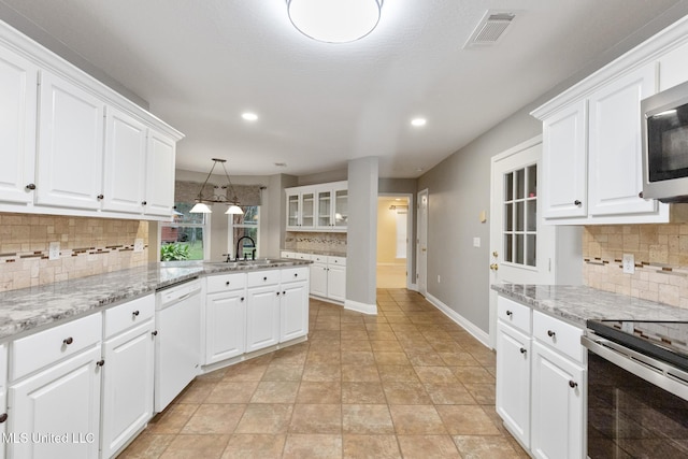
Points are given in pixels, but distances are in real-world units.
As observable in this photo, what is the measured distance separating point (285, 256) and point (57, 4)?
4.87m

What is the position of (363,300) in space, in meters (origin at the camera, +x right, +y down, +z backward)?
(0.31, 1.10, -4.79)

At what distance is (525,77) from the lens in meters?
2.31

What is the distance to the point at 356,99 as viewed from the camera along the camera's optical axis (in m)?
2.74

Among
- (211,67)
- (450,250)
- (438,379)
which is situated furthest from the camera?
(450,250)

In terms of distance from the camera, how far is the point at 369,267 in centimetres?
474

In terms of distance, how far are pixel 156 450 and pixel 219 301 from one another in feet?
3.68

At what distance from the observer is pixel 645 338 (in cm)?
108

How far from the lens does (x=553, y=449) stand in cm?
148

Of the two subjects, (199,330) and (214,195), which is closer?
(199,330)

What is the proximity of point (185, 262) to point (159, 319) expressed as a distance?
1170 millimetres

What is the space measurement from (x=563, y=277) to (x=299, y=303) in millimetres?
2427

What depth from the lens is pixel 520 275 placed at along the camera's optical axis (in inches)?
113

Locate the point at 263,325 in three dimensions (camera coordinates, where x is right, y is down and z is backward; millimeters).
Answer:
(-782, 934, -3025)

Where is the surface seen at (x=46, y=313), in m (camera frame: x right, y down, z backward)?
(-1.18, 0.33, -1.23)

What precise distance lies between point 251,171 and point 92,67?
13.0 ft

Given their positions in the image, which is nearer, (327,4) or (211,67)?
(327,4)

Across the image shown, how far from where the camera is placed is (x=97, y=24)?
5.82ft

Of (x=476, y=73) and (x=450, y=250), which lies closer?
(x=476, y=73)

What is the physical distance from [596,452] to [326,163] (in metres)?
4.83

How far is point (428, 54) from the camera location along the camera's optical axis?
202cm

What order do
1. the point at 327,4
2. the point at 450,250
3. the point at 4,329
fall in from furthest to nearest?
the point at 450,250 → the point at 327,4 → the point at 4,329

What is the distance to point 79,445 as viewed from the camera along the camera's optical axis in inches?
53.7
